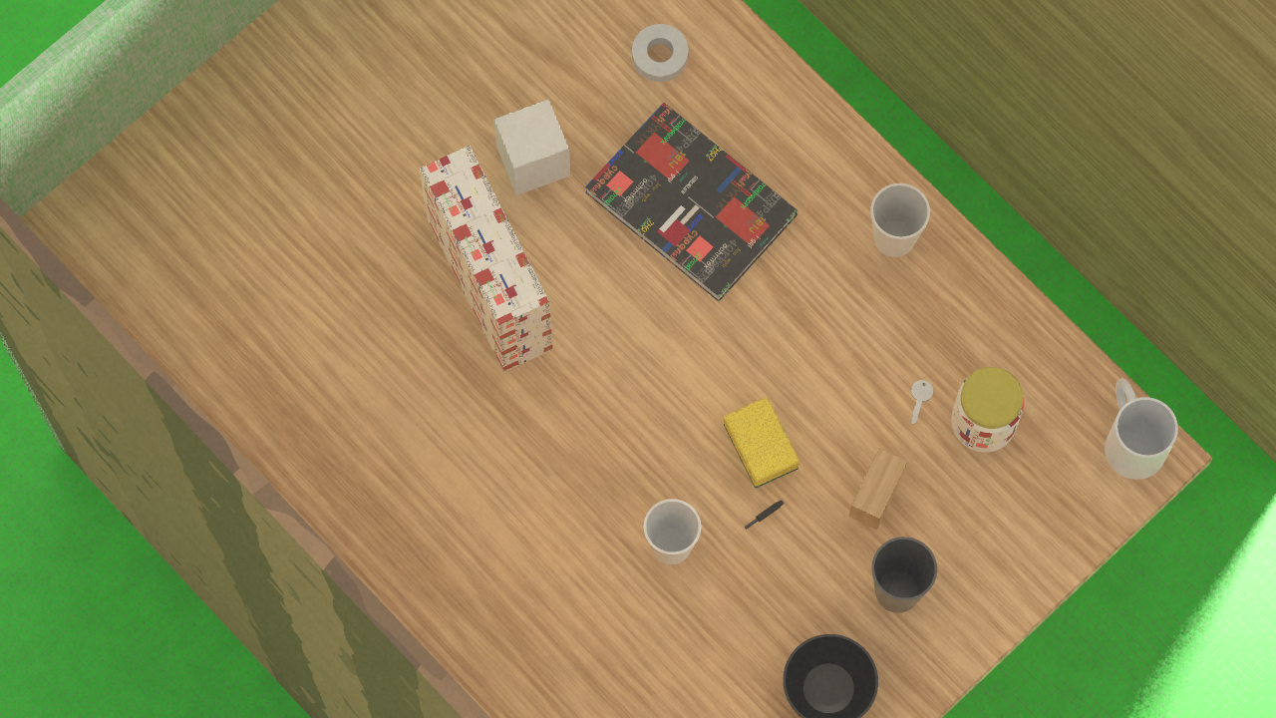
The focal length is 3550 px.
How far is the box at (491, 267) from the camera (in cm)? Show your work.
True span ~ 26.3 cm
Endpoints: (438, 160), (536, 356)
Apparent span = sqrt((536 - 438)**2 + (356 - 160)**2) = 219 px
Distance = focal length * true span / apparent span = 3550 * 26.3 / 219 = 426.3 cm
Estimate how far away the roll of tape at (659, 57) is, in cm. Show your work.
True span ~ 7.1 cm
Endpoints: (659, 24), (659, 81)
Apparent span = 81 - 24 = 57 px
Distance = focal length * true span / apparent span = 3550 * 7.1 / 57 = 442.2 cm
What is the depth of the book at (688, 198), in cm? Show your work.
True span ~ 21.2 cm
Endpoints: (623, 145), (759, 256)
Apparent span = sqrt((759 - 623)**2 + (256 - 145)**2) = 176 px
Distance = focal length * true span / apparent span = 3550 * 21.2 / 176 = 427.6 cm
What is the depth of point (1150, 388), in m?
5.013
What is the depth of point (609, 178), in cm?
421.3
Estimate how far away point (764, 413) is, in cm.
411.2
